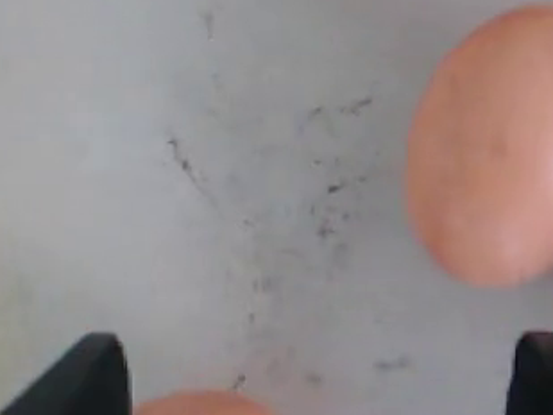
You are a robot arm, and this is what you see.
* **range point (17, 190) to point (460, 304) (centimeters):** 14.2
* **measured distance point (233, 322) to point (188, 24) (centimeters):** 8.5
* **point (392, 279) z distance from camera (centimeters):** 22.6
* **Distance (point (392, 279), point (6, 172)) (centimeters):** 12.9
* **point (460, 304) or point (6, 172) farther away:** point (6, 172)
